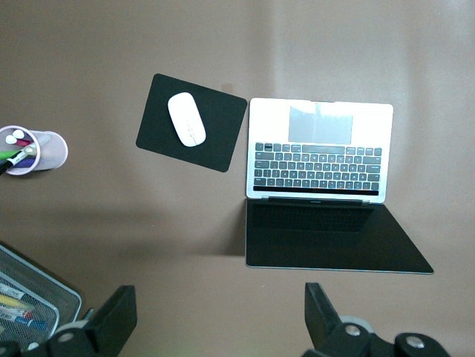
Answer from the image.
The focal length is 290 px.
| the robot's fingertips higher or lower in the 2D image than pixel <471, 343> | higher |
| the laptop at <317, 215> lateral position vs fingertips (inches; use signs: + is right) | 7 |
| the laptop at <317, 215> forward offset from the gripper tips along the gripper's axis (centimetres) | 41 |
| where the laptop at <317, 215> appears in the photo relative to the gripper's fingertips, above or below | above |
